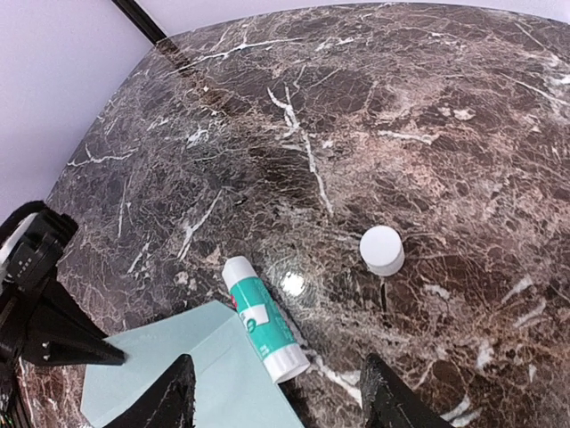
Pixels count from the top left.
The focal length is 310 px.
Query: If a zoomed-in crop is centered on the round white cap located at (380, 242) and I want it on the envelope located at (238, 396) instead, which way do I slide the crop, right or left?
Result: left
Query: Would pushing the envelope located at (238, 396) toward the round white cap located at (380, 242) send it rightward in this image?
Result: yes
